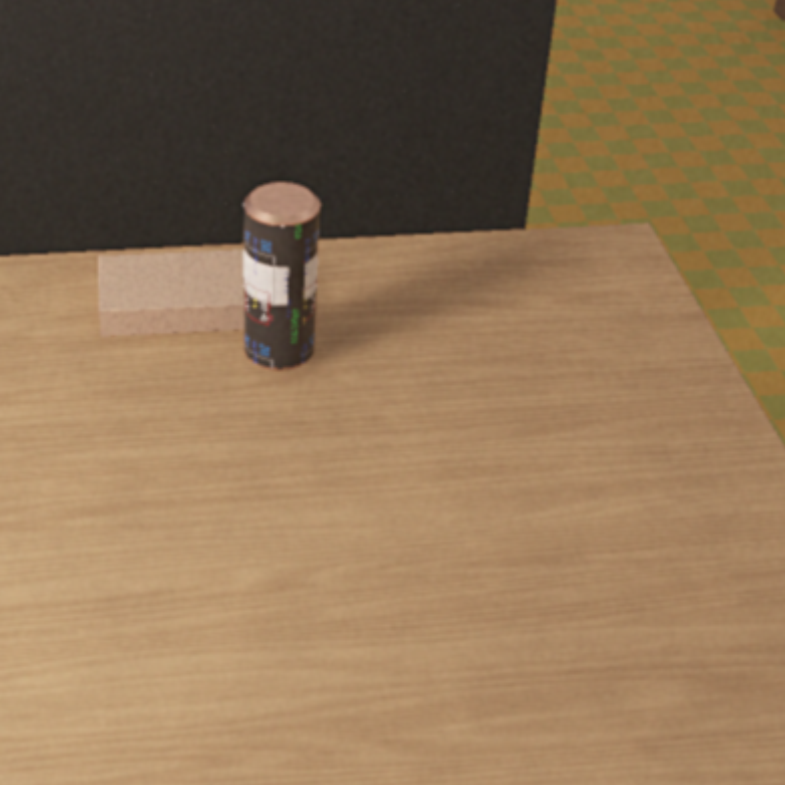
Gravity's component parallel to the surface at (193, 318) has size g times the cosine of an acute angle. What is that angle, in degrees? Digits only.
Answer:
1
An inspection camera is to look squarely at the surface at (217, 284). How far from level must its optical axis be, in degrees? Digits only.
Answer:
90
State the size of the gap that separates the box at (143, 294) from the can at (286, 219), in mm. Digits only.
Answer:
5
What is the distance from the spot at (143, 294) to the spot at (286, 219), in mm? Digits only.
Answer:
165
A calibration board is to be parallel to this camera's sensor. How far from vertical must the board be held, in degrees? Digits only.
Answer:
38
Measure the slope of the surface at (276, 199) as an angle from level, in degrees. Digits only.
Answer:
0
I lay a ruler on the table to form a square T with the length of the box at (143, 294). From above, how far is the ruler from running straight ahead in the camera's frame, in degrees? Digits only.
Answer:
10
